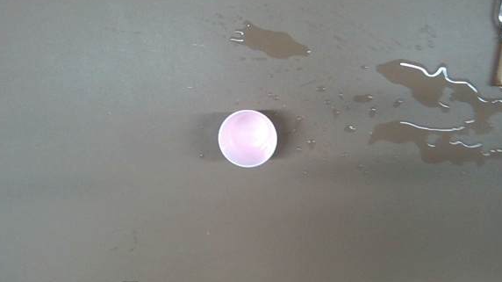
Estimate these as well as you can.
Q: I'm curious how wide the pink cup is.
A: ~7.7 centimetres
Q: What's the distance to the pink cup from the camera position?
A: ~48.8 centimetres
